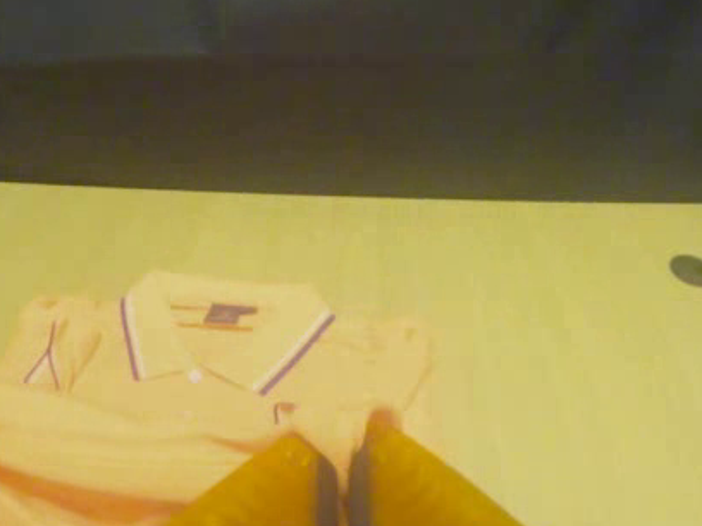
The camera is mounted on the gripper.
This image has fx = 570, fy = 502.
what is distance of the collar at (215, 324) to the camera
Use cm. 41.1 cm
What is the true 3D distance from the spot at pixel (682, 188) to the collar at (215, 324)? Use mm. 567 mm
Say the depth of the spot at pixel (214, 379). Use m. 0.369 m
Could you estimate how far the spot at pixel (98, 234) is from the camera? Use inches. 20.2 in
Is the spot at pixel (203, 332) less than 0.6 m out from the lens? yes
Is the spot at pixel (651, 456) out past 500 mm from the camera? no
